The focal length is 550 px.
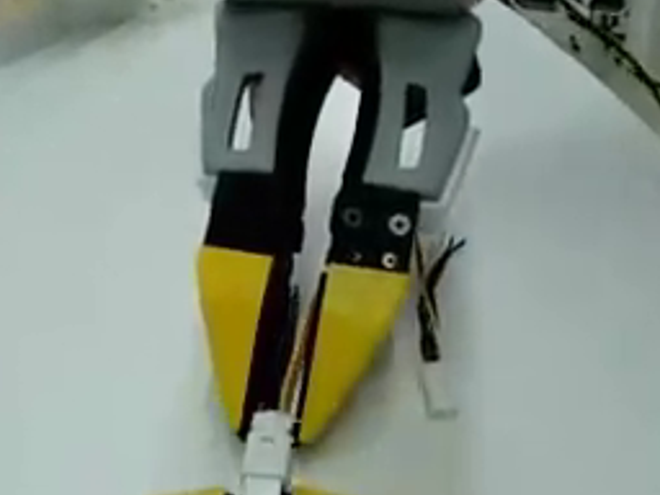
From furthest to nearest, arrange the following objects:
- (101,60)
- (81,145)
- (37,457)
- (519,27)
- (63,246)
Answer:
(519,27) → (101,60) → (81,145) → (63,246) → (37,457)

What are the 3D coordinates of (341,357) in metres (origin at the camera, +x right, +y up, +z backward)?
(0.003, -0.027, -0.134)

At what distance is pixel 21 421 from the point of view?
0.462ft

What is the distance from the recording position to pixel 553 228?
0.766 ft

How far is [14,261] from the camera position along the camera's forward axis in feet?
0.681

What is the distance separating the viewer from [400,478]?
134 mm

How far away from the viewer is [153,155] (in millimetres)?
291

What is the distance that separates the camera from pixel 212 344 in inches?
5.37

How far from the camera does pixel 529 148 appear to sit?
0.304 m

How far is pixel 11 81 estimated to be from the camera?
0.438 meters

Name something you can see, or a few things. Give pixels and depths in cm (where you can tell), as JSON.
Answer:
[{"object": "white JST connector", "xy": [264, 462], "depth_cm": 12.4}, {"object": "spare cable", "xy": [429, 341]}]

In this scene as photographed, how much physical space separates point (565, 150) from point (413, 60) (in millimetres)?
191

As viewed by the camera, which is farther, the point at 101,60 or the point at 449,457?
the point at 101,60

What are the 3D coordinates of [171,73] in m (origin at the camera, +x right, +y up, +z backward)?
(-0.129, 0.145, -0.422)

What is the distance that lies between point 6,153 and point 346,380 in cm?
28.6

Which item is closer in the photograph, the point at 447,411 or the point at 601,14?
the point at 447,411

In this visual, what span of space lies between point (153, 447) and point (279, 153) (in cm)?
9.0

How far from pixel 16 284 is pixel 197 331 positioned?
0.084 m
